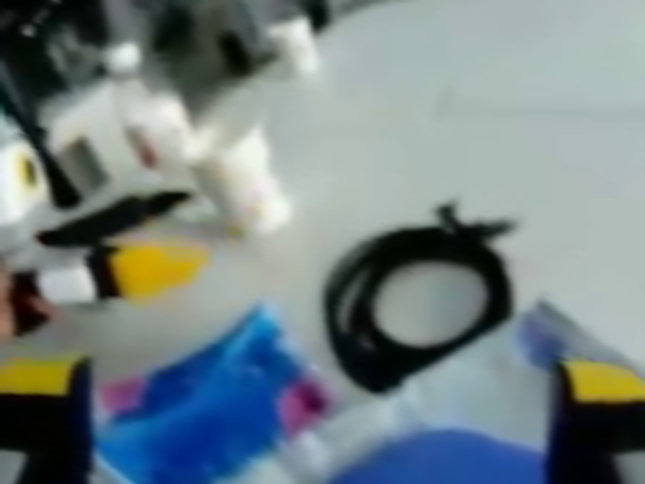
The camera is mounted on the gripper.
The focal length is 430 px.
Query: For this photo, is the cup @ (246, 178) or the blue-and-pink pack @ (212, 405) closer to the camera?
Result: the blue-and-pink pack
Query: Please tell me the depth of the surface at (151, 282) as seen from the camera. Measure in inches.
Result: ~8.8 inches
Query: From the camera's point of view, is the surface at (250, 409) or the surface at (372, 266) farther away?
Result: the surface at (372, 266)
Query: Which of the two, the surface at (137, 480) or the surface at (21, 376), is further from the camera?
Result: the surface at (137, 480)
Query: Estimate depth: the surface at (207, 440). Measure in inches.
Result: ~7.8 inches
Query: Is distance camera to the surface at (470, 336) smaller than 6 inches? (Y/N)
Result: N
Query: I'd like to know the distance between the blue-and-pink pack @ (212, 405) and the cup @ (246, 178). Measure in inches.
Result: ~6.8 inches
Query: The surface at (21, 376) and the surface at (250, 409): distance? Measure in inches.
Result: ~5.6 inches
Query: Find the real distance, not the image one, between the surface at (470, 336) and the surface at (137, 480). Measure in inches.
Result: ~7.2 inches
